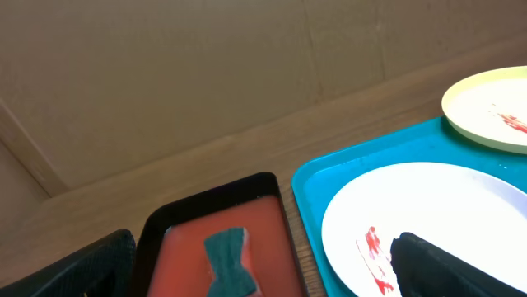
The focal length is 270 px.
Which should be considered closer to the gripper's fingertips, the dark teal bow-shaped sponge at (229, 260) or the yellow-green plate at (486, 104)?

the dark teal bow-shaped sponge

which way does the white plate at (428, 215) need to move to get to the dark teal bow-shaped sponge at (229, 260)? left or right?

left

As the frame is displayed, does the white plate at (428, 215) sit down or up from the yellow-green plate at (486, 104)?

down

